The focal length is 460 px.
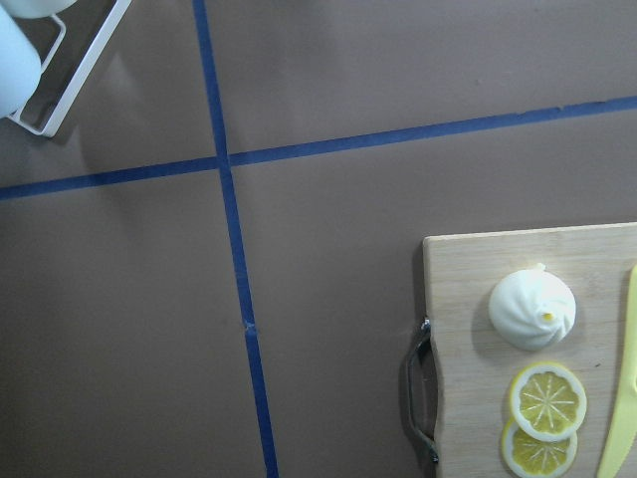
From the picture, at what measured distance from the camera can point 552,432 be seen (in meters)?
0.34

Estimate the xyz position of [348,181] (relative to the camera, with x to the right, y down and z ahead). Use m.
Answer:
(0.023, -0.047, 0.363)

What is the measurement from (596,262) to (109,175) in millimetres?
381

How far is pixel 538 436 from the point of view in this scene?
1.128 feet

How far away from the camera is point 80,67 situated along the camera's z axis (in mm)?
362

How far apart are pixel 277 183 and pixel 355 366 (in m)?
0.16

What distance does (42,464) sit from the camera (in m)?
0.38

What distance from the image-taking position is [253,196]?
0.36 m

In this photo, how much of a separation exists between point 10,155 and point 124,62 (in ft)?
0.39

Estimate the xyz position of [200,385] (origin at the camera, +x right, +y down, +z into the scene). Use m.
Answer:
(-0.095, 0.116, 0.373)

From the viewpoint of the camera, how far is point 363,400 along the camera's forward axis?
37.1 cm

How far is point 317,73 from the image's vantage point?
36.0 cm

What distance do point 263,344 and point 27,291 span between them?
195mm

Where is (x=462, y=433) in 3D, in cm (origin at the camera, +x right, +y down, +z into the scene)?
(11.0, 14.7, 35.5)

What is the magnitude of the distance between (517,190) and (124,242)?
1.022 feet

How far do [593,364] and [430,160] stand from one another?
0.20 m

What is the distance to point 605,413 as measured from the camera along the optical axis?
352mm

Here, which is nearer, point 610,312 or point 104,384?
point 610,312

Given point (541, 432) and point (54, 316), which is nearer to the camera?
point (541, 432)

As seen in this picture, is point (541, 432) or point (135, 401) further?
point (135, 401)

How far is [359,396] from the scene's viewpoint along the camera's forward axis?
0.37 meters
